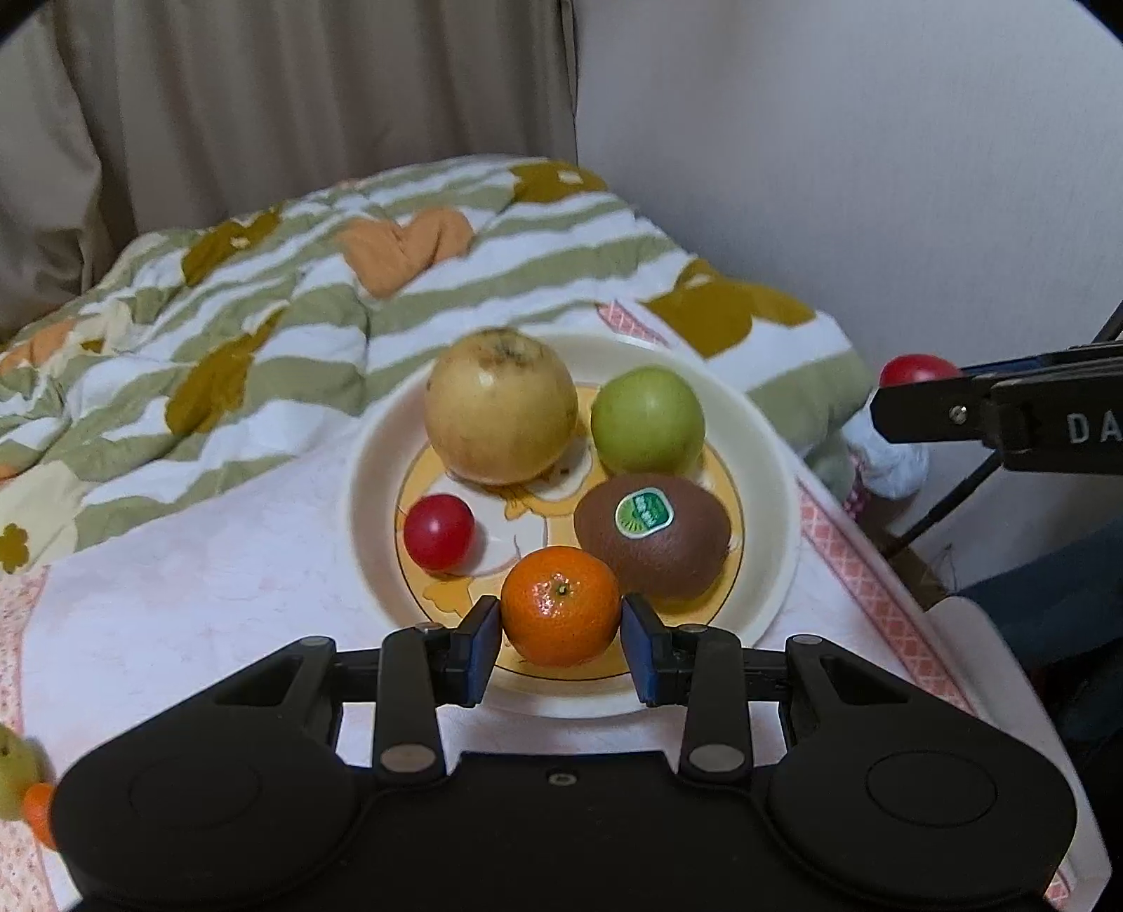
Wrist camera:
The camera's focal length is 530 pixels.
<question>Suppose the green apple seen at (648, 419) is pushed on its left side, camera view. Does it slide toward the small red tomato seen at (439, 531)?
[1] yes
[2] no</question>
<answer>[2] no</answer>
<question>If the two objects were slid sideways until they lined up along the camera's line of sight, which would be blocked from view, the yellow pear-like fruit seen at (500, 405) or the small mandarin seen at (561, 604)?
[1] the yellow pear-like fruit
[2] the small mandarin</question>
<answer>[1] the yellow pear-like fruit</answer>
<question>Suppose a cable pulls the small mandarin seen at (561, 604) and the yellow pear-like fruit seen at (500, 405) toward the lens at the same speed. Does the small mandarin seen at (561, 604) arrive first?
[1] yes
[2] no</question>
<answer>[1] yes</answer>
